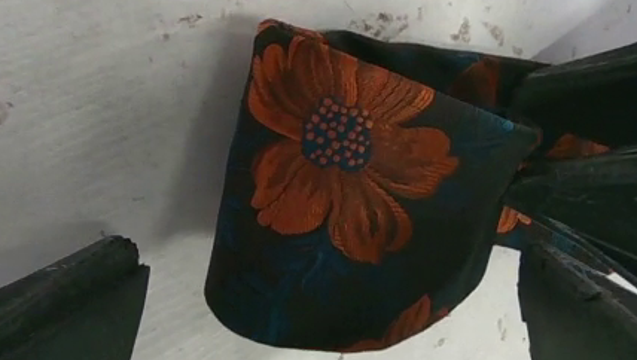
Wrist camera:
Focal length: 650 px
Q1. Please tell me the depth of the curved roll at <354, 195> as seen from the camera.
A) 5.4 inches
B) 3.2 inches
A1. A

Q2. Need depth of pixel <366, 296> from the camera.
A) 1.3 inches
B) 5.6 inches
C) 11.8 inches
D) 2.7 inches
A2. B

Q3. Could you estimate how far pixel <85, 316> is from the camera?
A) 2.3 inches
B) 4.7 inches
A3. B

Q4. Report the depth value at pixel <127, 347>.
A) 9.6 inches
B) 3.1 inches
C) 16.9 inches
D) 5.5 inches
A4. D

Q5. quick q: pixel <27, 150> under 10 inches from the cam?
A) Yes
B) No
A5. A

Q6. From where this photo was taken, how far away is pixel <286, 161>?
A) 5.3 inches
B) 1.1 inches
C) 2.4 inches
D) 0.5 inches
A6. A

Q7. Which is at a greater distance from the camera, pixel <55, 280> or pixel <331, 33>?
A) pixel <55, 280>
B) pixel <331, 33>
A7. B

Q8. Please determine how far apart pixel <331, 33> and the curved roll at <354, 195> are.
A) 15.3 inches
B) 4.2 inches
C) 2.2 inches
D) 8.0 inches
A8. C

